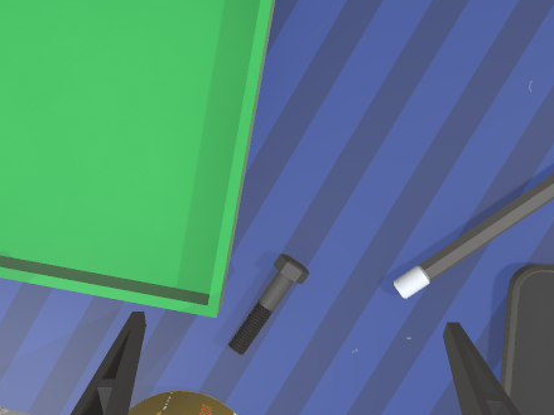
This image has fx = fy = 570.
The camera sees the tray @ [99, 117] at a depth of 23.1cm.
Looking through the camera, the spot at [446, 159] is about 23.3cm away.
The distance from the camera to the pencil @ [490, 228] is 22.8cm.
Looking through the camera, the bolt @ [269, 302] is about 23.0cm away.
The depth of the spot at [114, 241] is 23.6cm.
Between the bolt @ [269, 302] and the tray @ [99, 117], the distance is 10.3cm.
